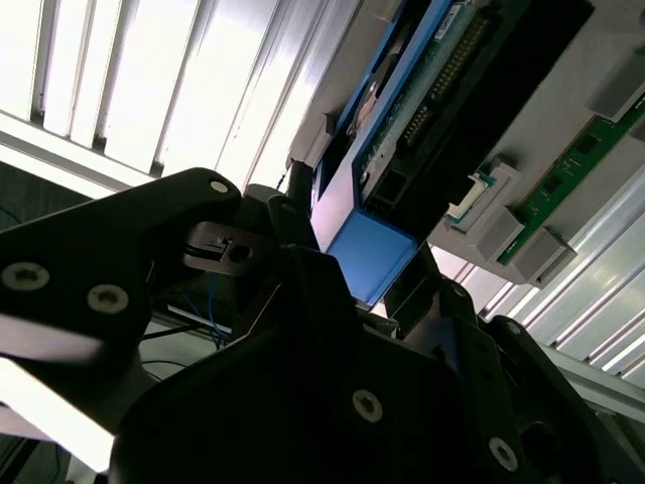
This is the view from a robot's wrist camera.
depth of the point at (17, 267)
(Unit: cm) Roughly 6.2 cm.
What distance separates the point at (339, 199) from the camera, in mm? Roughly 131 mm.
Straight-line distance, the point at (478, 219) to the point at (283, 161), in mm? Roughly 136 mm.
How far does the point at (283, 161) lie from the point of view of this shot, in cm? Roughly 26.6 cm.
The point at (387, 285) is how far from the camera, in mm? Roughly 121 mm.
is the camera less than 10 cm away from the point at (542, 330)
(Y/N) N.
